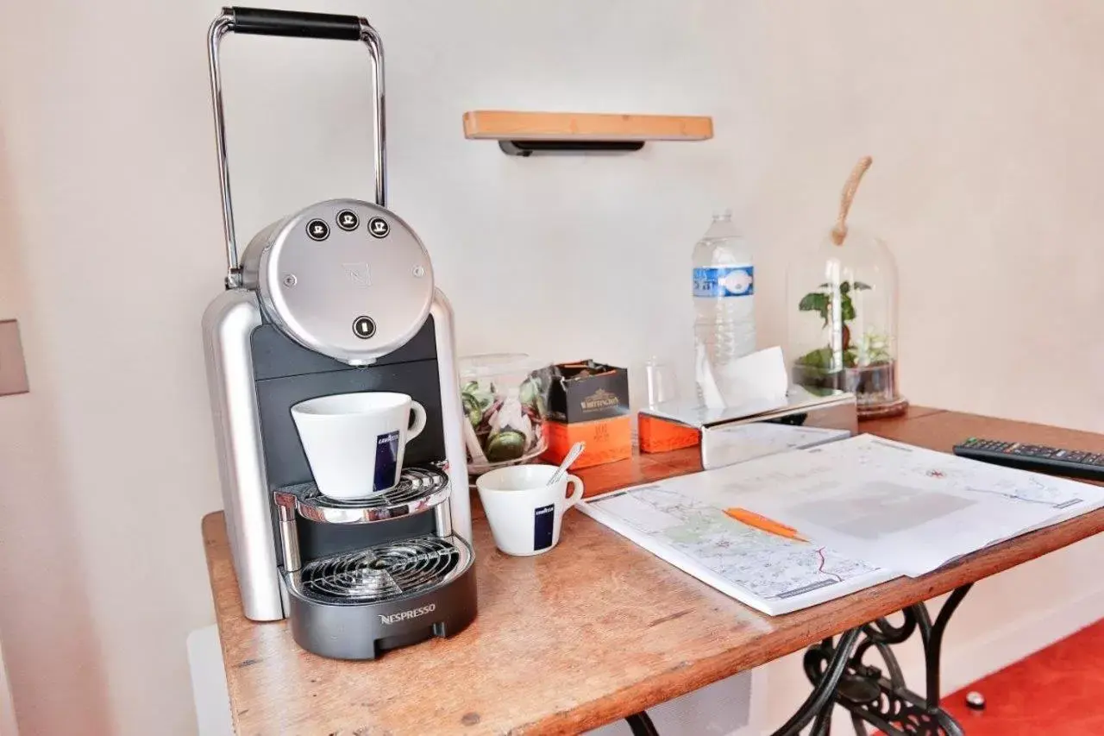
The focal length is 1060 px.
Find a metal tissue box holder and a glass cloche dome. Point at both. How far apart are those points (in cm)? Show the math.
Metal tissue box holder: pixel (749, 425), depth ~ 111.6 cm
Glass cloche dome: pixel (846, 315), depth ~ 133.2 cm
Gap in the image plane ~ 20.5 cm
Depth gap = 133.2 - 111.6 = 21.6 cm
Total distance = sqrt(gap in the image plane**2 + depth gap**2) = sqrt(20.5**2 + 21.6**2) = 29.8 cm
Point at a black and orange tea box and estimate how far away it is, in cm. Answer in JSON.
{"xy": [588, 413], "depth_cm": 112.4}
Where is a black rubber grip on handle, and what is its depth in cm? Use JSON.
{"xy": [295, 23], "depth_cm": 87.5}
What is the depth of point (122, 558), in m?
1.061
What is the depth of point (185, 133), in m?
1.053
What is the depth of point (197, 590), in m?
1.098
